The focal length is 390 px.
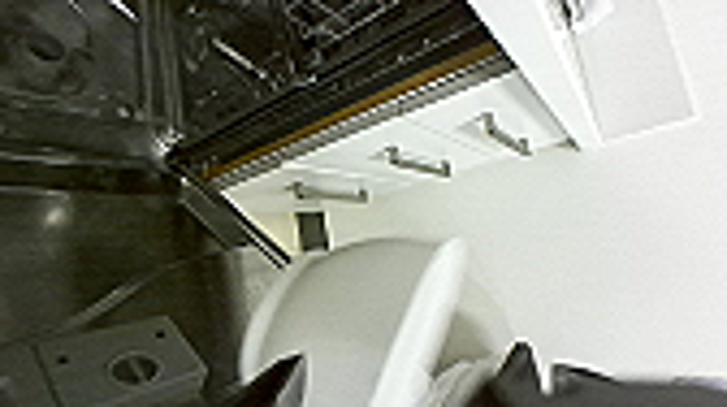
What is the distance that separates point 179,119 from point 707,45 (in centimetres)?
109.1

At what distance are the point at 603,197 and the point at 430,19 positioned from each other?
63.6 centimetres

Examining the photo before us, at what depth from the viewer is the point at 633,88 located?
2.700 ft

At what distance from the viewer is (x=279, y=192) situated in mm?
905

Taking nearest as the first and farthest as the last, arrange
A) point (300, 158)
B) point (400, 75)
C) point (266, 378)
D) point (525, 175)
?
1. point (266, 378)
2. point (400, 75)
3. point (300, 158)
4. point (525, 175)

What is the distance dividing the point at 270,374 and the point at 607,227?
0.964m

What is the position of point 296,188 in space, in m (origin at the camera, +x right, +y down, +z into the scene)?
(-0.146, -0.033, 0.858)

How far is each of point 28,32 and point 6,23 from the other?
29 mm

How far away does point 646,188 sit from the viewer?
845mm

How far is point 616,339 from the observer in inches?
34.34

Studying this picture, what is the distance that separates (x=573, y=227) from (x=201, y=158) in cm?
83.9

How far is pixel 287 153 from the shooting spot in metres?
0.705

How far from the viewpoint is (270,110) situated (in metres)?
0.679

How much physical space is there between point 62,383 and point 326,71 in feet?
1.596

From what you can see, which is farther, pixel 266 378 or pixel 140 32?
pixel 140 32

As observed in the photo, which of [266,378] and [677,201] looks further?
[677,201]

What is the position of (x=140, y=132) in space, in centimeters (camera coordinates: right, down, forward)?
(-45.1, -14.5, 79.4)

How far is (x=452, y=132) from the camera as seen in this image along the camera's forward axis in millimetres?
709

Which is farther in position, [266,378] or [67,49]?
[67,49]

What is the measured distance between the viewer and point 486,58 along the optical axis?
48.9 cm

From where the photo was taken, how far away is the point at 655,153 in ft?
2.746

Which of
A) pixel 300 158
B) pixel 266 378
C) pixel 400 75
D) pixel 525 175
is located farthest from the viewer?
pixel 525 175

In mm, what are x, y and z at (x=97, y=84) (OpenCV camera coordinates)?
(-507, -227, 747)
